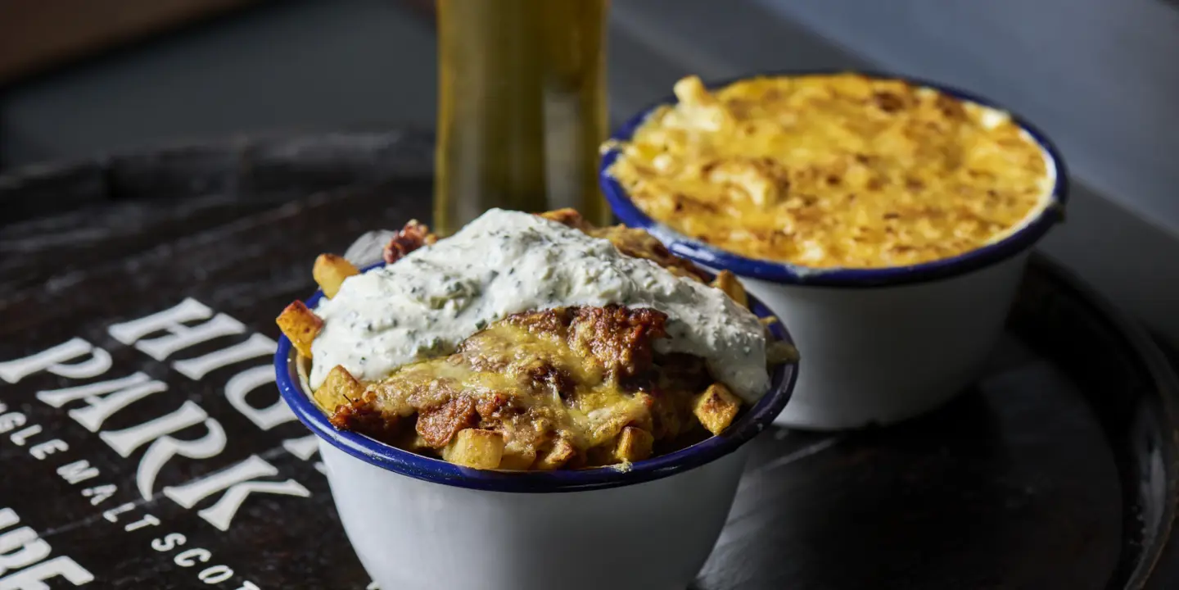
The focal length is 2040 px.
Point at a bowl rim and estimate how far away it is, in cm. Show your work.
Location: (536, 479)
Edges: (296, 415), (770, 423)
Size in the image = sqrt((770 - 296)^2 + (423 - 415)^2) = 474 px
Real size: about 10.2 cm
Depth = focal length * real size / size in the image = 2040 * 10.2 / 474 = 43.9 cm
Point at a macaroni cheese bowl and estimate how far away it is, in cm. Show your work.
Location: (843, 236)
Edges: (621, 130), (1013, 289)
Size in the image = sqrt((1013 - 621)^2 + (289 - 130)^2) = 423 px
Real size: about 11.6 cm
Depth = focal length * real size / size in the image = 2040 * 11.6 / 423 = 55.9 cm
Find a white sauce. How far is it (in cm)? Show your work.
Location: (516, 287)
Edges: (324, 301), (760, 322)
Size in the image = sqrt((760 - 324)^2 + (322 - 301)^2) = 437 px
Real size: about 10.0 cm
Depth = focal length * real size / size in the image = 2040 * 10.0 / 437 = 46.7 cm
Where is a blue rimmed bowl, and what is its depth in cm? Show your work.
Location: (875, 310)
Edges: (613, 211), (1002, 319)
Size in the image = sqrt((1002 - 613)^2 + (319 - 211)^2) = 404 px
Real size: about 10.8 cm
Depth = focal length * real size / size in the image = 2040 * 10.8 / 404 = 54.5 cm
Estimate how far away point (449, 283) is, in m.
0.47
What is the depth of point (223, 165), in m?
0.70
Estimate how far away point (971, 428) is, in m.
0.57
